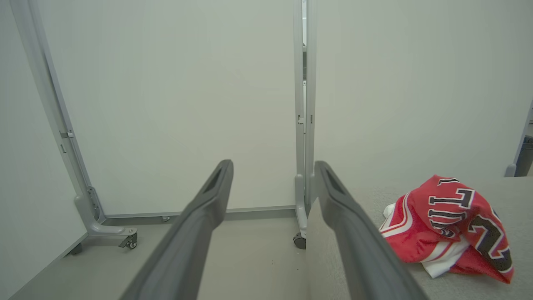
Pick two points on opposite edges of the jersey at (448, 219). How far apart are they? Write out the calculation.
Actual size ≈ 13.1 cm
Edges: (445, 272), (452, 178)
Size in the image = √((452 - 445)² + (272 - 178)²) = 94 px
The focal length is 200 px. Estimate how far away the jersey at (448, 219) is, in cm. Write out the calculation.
Distance from the camera = focal length · actual size / size in the image = 200 · 13.1 / 94 = 27.9 cm
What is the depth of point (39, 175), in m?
0.66
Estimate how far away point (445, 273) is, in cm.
27.5
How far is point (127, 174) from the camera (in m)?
0.91
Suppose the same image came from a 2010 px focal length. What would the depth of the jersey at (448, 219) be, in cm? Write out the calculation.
Distance from the camera = focal length · actual size / size in the image = 2010 · 13.1 / 94 = 280.1 cm
